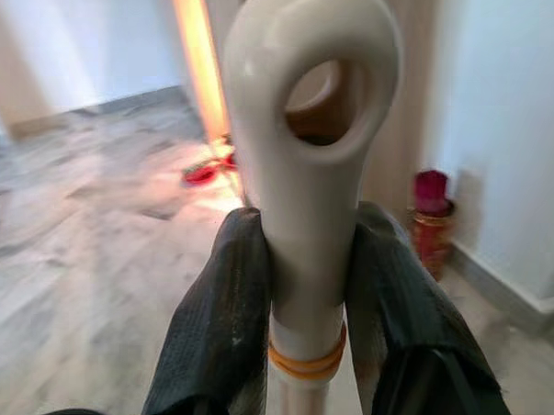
The spot at pixel x=46, y=359 or the spot at pixel x=331, y=185, which one's closer? Answer: spot at pixel x=331, y=185
Say the depth of the spot at pixel x=362, y=241. Give it in cm. Just the number. Answer: 8.2
Is the spot at pixel x=323, y=286 farther from the camera than the spot at pixel x=522, y=337, or is it the other way around? Answer: spot at pixel x=522, y=337
For this image, is the camera closer to the spot at pixel x=288, y=233 or not, when compared with the spot at pixel x=28, y=325? Answer: yep
distance the spot at pixel x=522, y=337 and the spot at pixel x=331, y=185
Give it in cm. Just the number. Answer: 101.2
